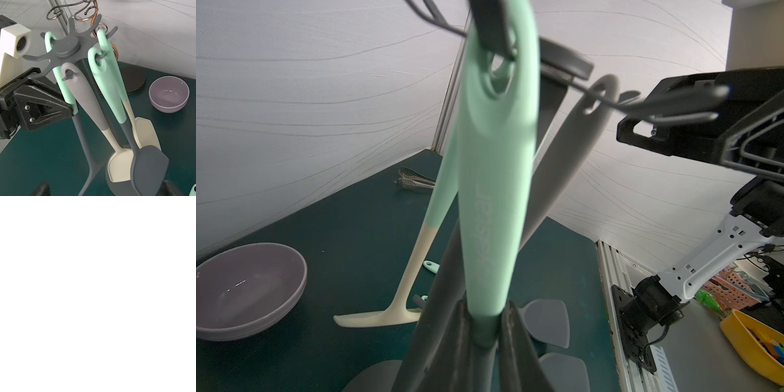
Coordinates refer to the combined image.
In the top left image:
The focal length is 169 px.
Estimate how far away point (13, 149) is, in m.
0.633
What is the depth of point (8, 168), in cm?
59.3
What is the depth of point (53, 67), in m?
0.197
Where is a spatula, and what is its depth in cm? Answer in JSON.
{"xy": [57, 73], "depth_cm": 20.0}
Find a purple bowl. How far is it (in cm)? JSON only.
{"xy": [168, 94], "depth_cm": 56.4}
